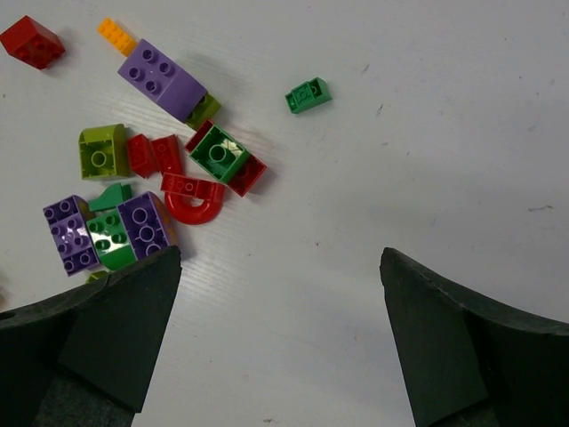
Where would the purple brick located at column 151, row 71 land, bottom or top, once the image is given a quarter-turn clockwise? top
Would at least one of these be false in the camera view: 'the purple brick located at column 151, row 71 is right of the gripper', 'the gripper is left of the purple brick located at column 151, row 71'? yes
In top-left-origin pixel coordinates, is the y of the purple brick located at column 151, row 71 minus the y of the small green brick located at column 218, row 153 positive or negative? negative
